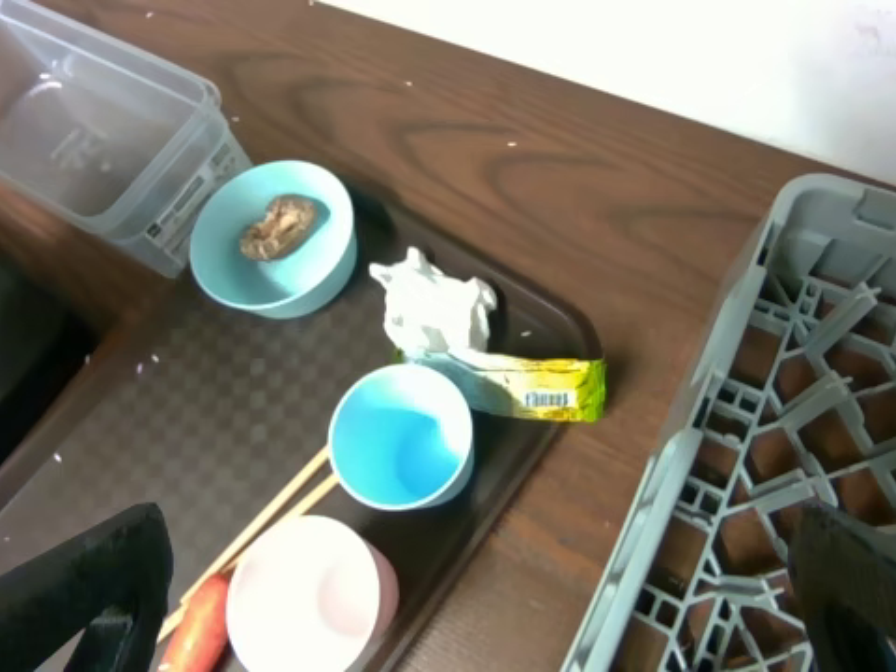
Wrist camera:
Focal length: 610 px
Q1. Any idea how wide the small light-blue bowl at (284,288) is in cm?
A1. 12.2 cm

